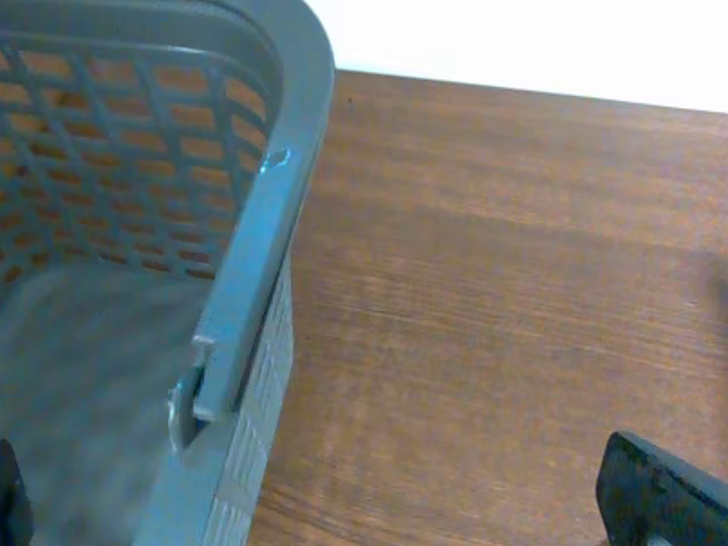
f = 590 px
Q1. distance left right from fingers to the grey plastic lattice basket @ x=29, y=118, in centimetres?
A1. Left: 16.4 cm.

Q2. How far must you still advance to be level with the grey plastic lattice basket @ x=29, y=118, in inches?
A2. Approximately 10.5 in.

